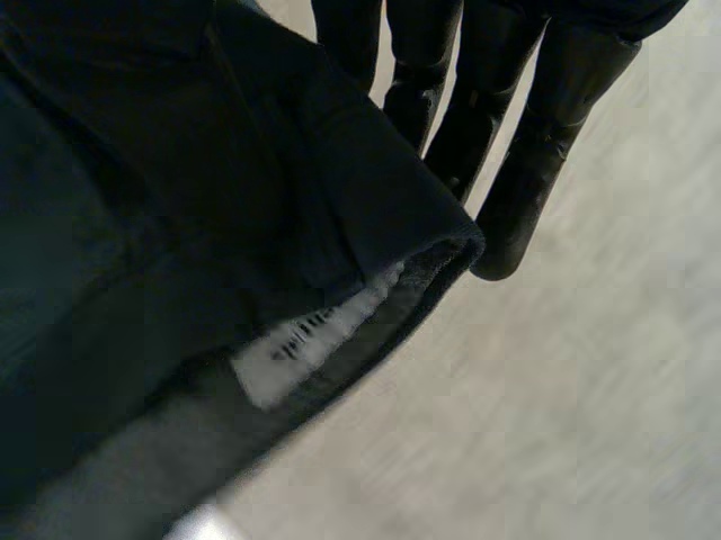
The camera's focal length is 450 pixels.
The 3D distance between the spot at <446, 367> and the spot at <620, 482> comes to 243 mm.
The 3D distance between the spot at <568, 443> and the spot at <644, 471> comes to 91 mm.
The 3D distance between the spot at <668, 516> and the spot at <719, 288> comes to 283 mm.
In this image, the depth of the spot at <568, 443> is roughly 545 mm.
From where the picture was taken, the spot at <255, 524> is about 583 mm away.
